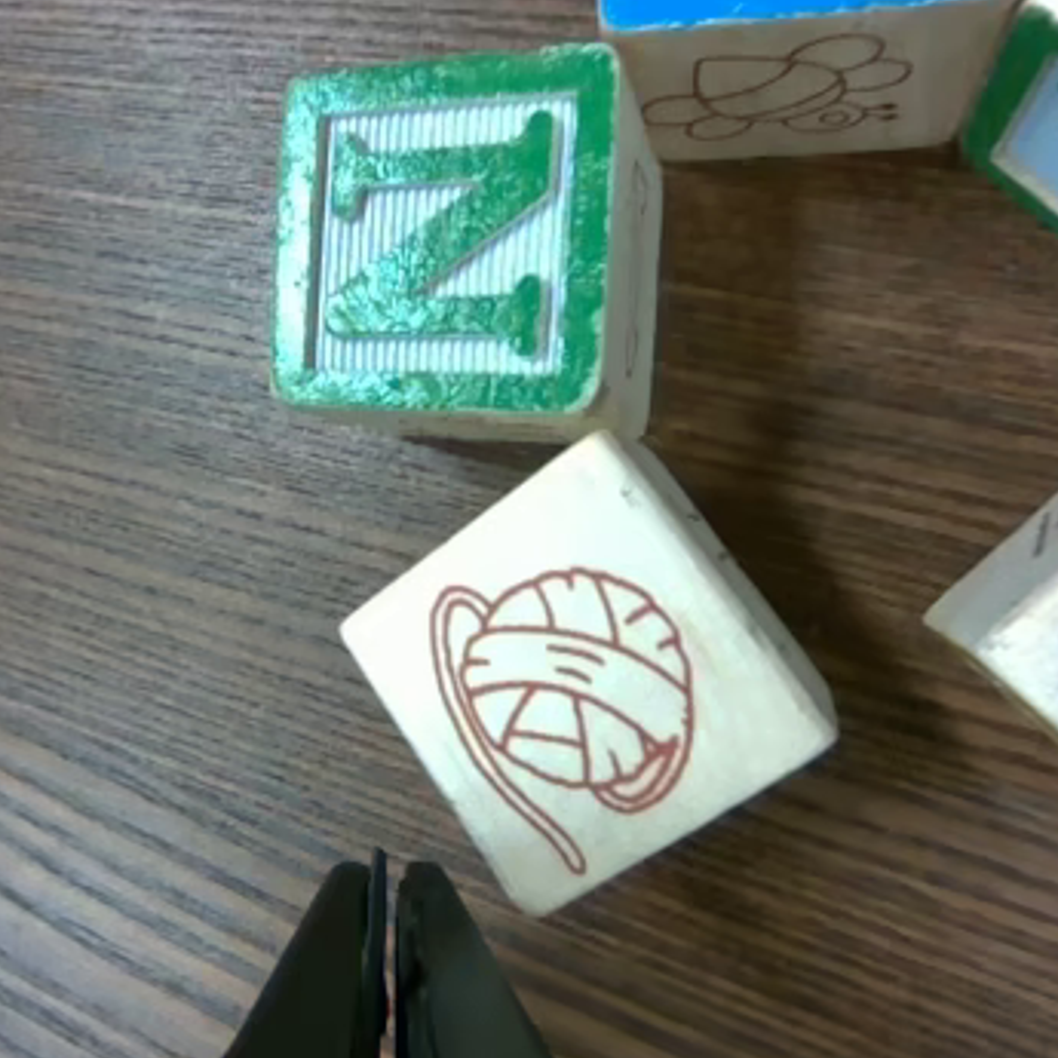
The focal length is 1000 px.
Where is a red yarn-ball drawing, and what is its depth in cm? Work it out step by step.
Pixel: (559, 654)
Opposite edges: (480, 592), (666, 795)
Span in pixels = √((666 − 480)² + (795 − 592)²) = 275 px
Real span ≈ 2.2 cm
Distance from the camera = focal length × real span / span in pixels = 1000 × 2.2 / 275 = 8.0 cm
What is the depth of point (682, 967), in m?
0.106
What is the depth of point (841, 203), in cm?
9.9
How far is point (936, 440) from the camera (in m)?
0.096
